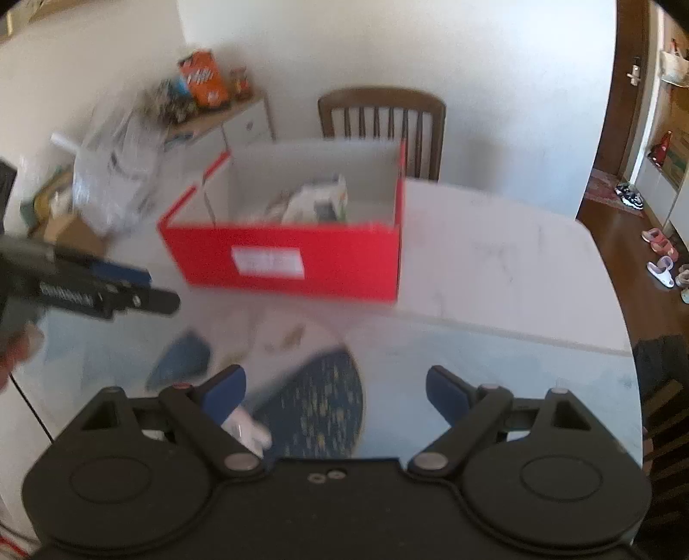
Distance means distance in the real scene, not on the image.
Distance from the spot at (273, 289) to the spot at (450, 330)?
The vector from the spot at (450, 330) to the spot at (273, 289) has a length of 8.3 in.

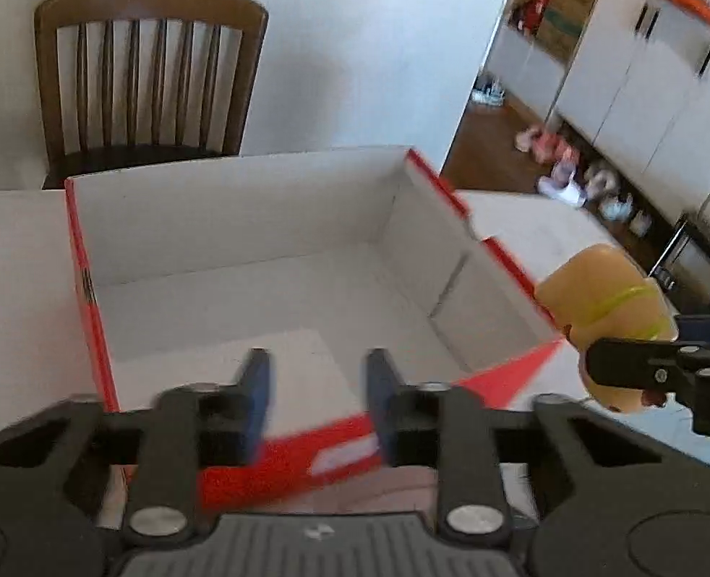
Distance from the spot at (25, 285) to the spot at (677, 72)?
The vector from the spot at (677, 72) to the spot at (25, 285) has a length of 93.6 in.

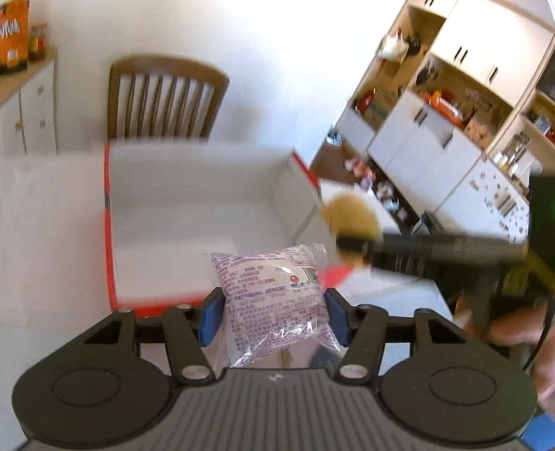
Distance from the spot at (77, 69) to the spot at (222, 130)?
The vector from the spot at (222, 130) to the spot at (77, 69) has a length of 27.8 in.

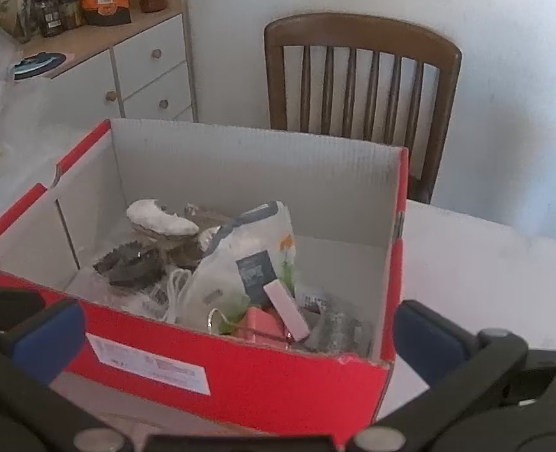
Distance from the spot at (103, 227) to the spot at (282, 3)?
The vector from the spot at (282, 3) to the spot at (103, 227) has a length of 32.4 in.

